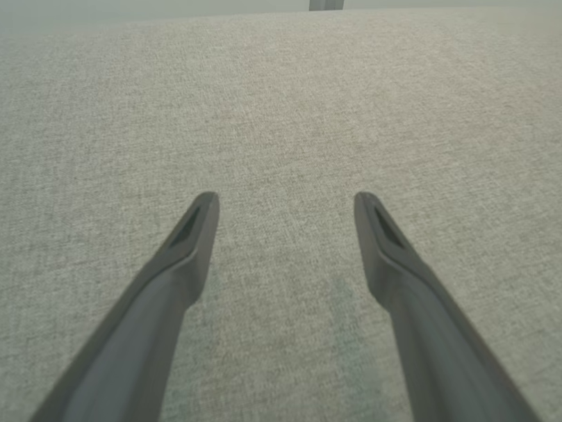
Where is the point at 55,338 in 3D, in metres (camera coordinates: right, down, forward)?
(-0.072, 0.041, 0.109)

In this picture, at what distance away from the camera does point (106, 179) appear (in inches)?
5.97

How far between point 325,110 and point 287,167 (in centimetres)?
5.4

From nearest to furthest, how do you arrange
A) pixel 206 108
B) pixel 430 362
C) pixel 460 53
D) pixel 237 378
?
1. pixel 430 362
2. pixel 237 378
3. pixel 206 108
4. pixel 460 53

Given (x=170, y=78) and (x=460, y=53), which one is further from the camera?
(x=460, y=53)

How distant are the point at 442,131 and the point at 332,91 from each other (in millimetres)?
68

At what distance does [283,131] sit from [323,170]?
0.03 m

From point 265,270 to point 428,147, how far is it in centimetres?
11.1

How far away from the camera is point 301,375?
0.11 metres

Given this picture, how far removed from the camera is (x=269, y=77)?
21.6 centimetres

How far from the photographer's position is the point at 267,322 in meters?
0.12

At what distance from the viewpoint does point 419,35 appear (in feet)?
0.92

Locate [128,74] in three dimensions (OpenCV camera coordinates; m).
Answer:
(-0.101, -0.090, 0.214)

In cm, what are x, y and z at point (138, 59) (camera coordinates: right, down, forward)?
(-10.1, -10.7, 22.9)

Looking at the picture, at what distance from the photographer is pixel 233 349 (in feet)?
0.36

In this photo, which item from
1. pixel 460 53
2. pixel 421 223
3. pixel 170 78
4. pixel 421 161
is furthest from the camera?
pixel 460 53

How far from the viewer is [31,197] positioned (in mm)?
143

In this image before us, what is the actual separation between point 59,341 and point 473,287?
0.14 meters

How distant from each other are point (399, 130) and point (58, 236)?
17.1cm

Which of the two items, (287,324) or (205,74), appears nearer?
(287,324)

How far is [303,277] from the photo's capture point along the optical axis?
12.7cm

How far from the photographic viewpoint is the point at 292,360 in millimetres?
110

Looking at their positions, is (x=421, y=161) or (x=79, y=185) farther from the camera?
(x=421, y=161)
